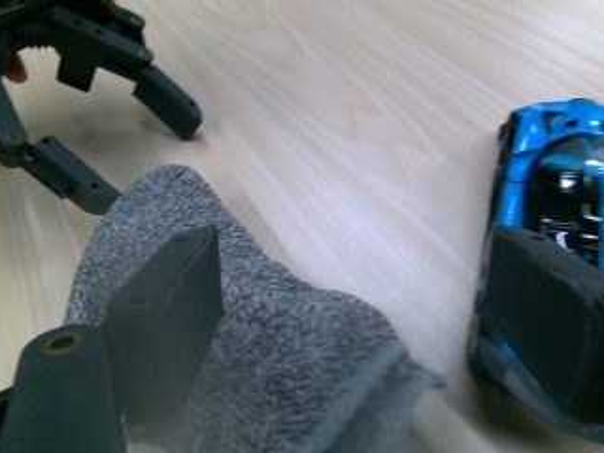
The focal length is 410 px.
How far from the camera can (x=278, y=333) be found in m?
0.109

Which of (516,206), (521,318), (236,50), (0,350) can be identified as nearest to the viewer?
(521,318)

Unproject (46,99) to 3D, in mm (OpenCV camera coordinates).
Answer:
(-183, -92, 300)

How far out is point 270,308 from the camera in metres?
0.101

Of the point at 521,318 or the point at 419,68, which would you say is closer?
the point at 521,318

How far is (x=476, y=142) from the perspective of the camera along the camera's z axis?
0.671ft

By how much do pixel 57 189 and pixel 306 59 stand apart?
0.547 feet

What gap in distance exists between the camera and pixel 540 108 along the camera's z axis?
0.603ft

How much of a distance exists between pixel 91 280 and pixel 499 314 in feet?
0.435

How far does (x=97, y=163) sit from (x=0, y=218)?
0.198 feet

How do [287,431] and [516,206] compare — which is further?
[516,206]

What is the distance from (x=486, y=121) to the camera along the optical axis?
210 mm

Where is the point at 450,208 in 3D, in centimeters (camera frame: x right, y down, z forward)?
(6.9, -0.8, 18.7)

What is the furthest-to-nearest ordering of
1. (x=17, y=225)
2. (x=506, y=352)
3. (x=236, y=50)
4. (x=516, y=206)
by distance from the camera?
1. (x=236, y=50)
2. (x=17, y=225)
3. (x=516, y=206)
4. (x=506, y=352)

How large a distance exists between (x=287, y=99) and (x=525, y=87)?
0.134 meters

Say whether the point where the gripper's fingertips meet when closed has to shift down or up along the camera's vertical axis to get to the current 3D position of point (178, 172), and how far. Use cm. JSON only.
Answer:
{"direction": "up", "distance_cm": 3.0}

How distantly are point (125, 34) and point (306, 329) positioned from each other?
201mm

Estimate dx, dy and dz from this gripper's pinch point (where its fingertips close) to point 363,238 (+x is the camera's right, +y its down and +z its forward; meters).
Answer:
(0.015, -0.001, 0.075)

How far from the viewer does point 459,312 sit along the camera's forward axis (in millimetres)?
160

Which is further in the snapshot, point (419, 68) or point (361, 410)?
point (419, 68)

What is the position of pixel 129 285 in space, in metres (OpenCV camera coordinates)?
(-0.030, 0.010, 0.072)

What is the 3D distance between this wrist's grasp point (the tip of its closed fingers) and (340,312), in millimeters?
19

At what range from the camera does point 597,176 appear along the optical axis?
0.142 meters

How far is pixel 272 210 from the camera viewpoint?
0.205 metres

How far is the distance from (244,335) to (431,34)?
23.8 cm

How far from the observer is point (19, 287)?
0.210 meters

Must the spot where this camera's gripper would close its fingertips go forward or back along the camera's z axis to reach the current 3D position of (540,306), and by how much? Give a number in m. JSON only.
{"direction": "back", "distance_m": 0.034}
